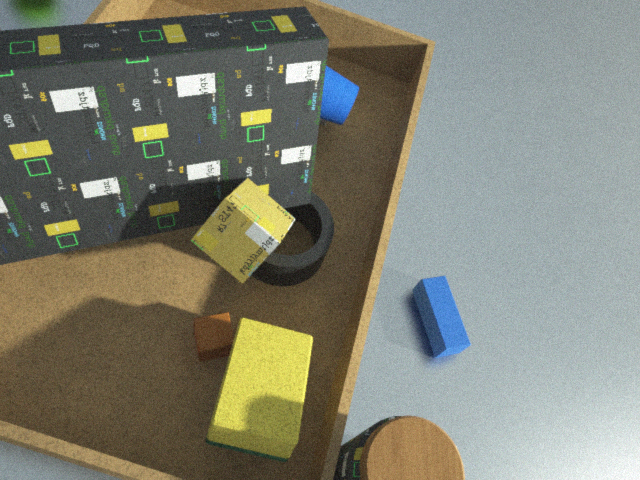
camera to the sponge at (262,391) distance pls 42.9 cm
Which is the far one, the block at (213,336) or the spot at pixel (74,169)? The block at (213,336)
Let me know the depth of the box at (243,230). 45.7 cm
